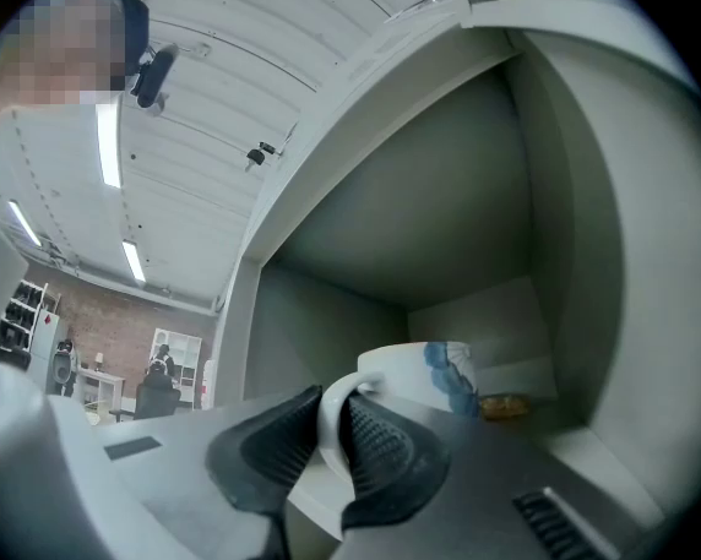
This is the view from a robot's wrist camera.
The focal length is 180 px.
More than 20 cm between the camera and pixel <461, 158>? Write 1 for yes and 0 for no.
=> 0
